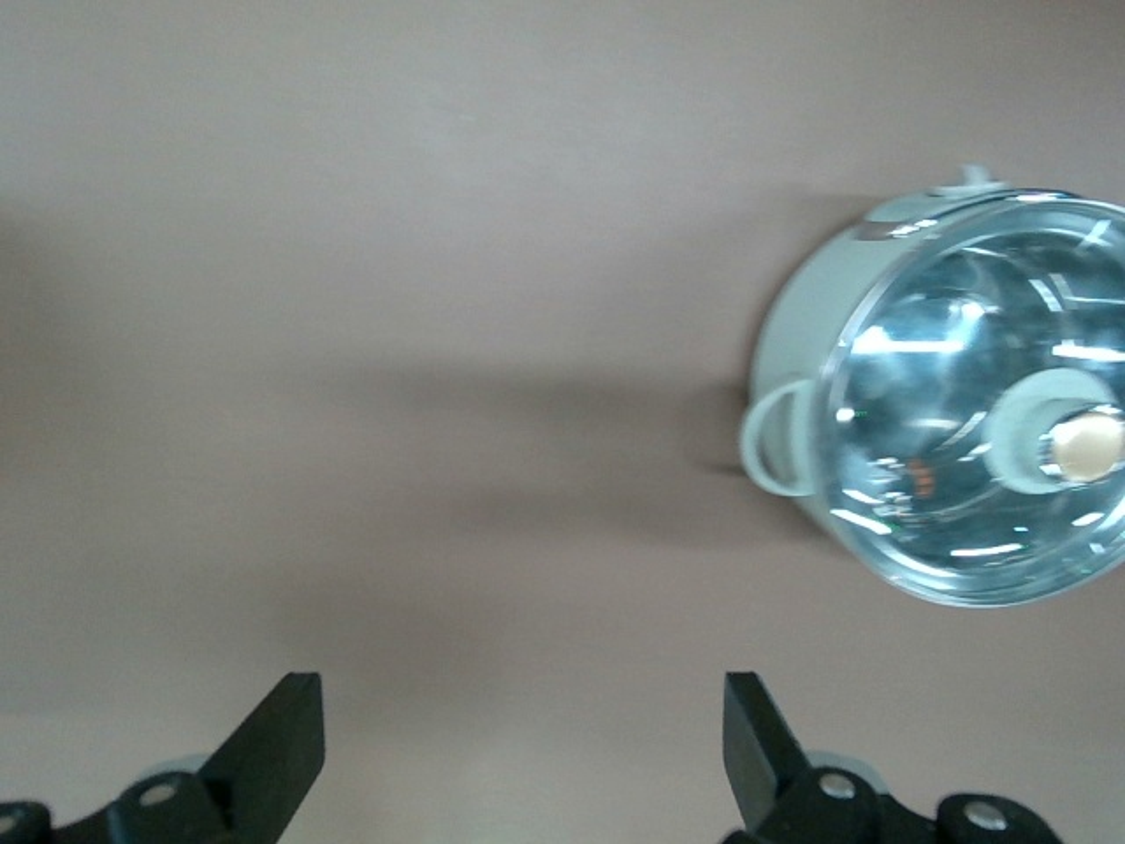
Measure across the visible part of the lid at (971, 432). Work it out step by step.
Real size ≈ 23.1 cm
Endpoints: (971, 211), (971, 603)
Size in pixels = 603 - 211 = 392 px
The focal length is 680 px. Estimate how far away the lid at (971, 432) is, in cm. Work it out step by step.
Depth = focal length * real size / size in pixels = 680 * 23.1 / 392 = 40.1 cm
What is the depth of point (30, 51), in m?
0.442
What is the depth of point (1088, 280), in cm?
40.7
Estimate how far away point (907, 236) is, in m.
0.383
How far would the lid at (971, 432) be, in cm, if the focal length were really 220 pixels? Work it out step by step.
Depth = focal length * real size / size in pixels = 220 * 23.1 / 392 = 13.0 cm
